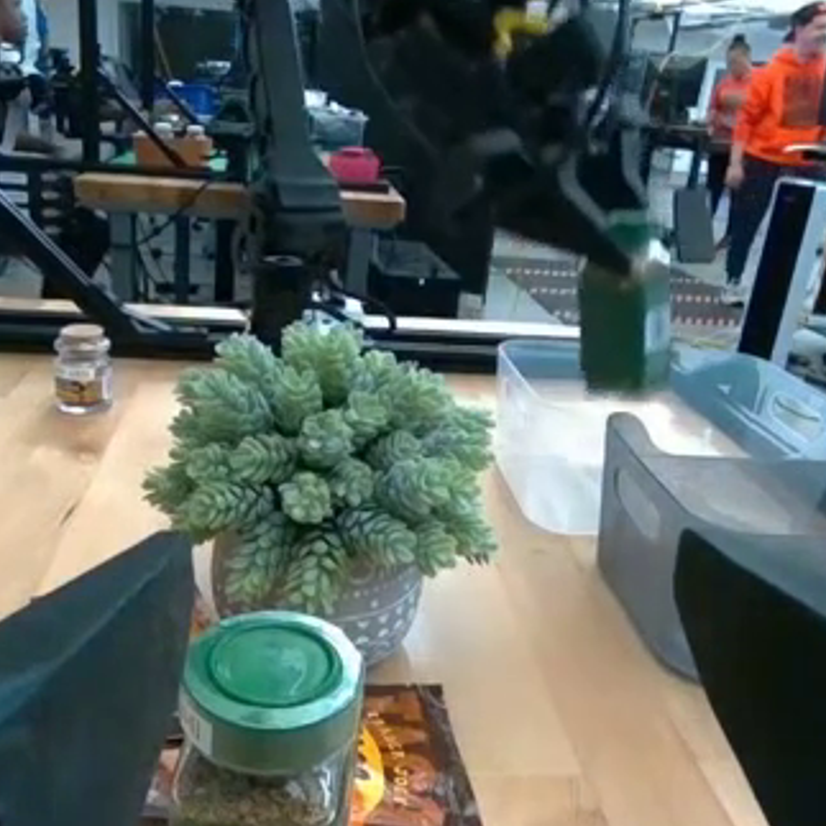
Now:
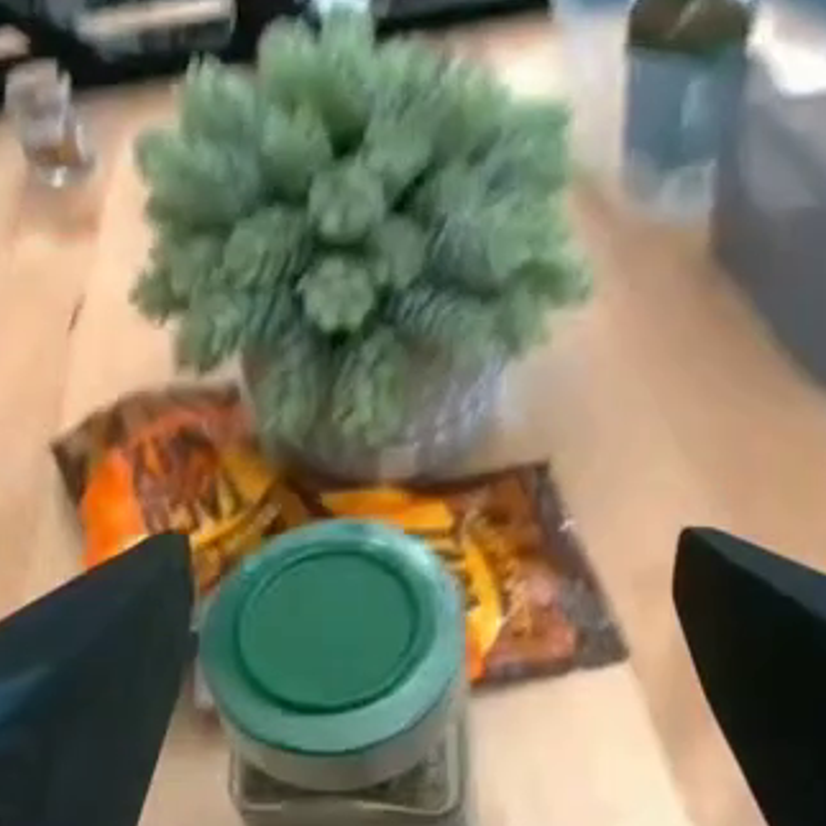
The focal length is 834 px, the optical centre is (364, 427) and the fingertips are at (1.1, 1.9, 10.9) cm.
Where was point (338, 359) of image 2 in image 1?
[296, 549]
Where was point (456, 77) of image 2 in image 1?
[417, 377]
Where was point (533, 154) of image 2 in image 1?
[462, 439]
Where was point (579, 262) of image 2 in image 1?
[487, 523]
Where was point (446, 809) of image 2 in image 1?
[326, 823]
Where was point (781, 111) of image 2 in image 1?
[656, 464]
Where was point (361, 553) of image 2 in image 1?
[300, 630]
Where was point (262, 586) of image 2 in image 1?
[230, 636]
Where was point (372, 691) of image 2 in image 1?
[296, 699]
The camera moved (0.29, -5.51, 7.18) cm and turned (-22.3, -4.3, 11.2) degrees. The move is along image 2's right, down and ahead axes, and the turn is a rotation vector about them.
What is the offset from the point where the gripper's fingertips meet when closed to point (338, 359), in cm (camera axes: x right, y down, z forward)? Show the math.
Match in image 1: (296, 549)
Lens distortion: small
Without the rotation = (296, 549) rotated by (22.3, 4.3, -11.2) degrees = (351, 226)
Disparity in y = 226 - 359 = -133 px
Pixels from centre = 226 - 427 = -201 px
Depth = (focal length * move down - pixels from centre * move ahead) / disparity = (834 * (-5.51) - (-201) * 7.18) / (-133) = (-4595.34 - (-1443.18)) / (-133) = -3152.16 / (-133) = 23.7 cm
Right of the camera = (x - centre x) * depth / focal length = (338 - 364) * 23.7 / 834 = -0.7 cm
Down from the camera = (y - centre y) * depth / focal length = (359 - 427) * 23.7 / 834 = -1.9 cm
Offset = (right, down, depth) - fingertips = (-0.7, -1.9, 23.7) - (1.1, 1.9, 10.9) = (-1.8, -3.8, 12.8) cm
Between the fingers? no
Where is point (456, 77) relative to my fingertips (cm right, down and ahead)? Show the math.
Match in image 1: (417, 377)
Lens distortion: small
Without the rotation = (417, 377) rotated by (22.3, 4.3, -11.2) degrees = (444, 8)
Disparity in y = 8 - 77 = -69 px
Pixels from centre = 8 - 427 = -419 px
Depth = (focal length * move down - pixels from centre * move ahead) / disparity = (834 * (-5.51) - (-419) * 7.18) / (-69) = (-4595.34 - (-3008.42)) / (-69) = -1586.92 / (-69) = 23.0 cm
Right of the camera = (x - centre x) * depth / focal length = (456 - 364) * 23.0 / 834 = 2.5 cm
Down from the camera = (y - centre y) * depth / focal length = (77 - 427) * 23.0 / 834 = -9.7 cm
Offset = (right, down, depth) - fingertips = (2.5, -9.7, 23.0) - (1.1, 1.9, 10.9) = (1.4, -11.6, 12.1) cm
Between the fingers? no
